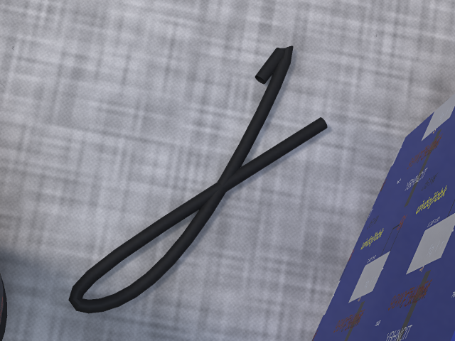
1. Please report the distance between the lens and the surface at x=401, y=114.
[a] 282 millimetres
[b] 561 millimetres
[c] 1113 millimetres
b
2. If you stretched a string from the surface at x=393, y=176 straight to the surface at x=373, y=50, how long would it be?
[a] 204 millimetres
[b] 74 millimetres
[c] 123 millimetres
b
3. How far is the surface at x=330, y=312 to the surface at x=385, y=258?
[a] 68 millimetres
[b] 99 millimetres
[c] 145 millimetres
[d] 211 millimetres
a
4. What is the depth value of the surface at x=373, y=50?
[a] 1121 millimetres
[b] 287 millimetres
[c] 567 millimetres
[d] 2217 millimetres
c
